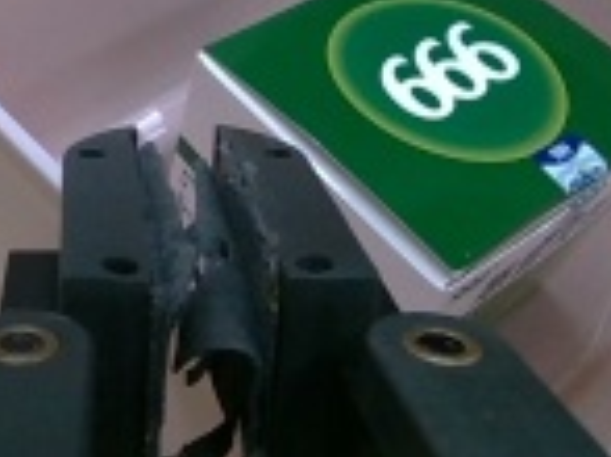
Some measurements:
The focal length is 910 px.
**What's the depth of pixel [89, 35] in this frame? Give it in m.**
0.238 m

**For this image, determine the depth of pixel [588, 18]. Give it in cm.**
29.8 cm

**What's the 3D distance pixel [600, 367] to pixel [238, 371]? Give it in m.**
0.211 m

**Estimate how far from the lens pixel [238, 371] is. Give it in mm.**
85 mm

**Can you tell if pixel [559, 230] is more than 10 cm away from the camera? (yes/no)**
Yes

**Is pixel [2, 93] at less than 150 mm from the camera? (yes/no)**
No

